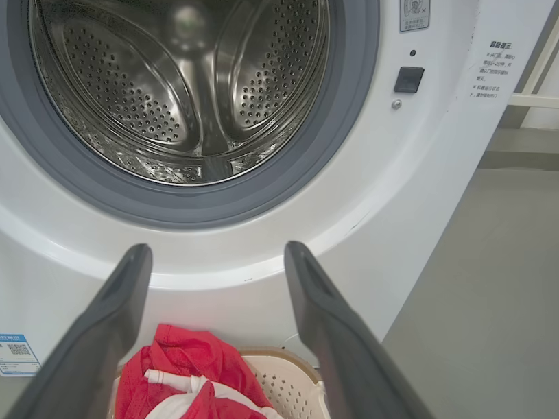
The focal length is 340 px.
- Camera-to-spot at (x=499, y=168) range? Write numbers in words.
- One hundred thirty-one centimetres
- The spot at (x=510, y=42) — depth? Write numbers in words.
- Thirty centimetres
- Which has the larger depth value, the spot at (x=400, y=348) or the spot at (x=527, y=9)?
- The spot at (x=400, y=348)
- what is distance of the spot at (x=456, y=240) to the camera
Write numbers in words.
- Ninety-three centimetres
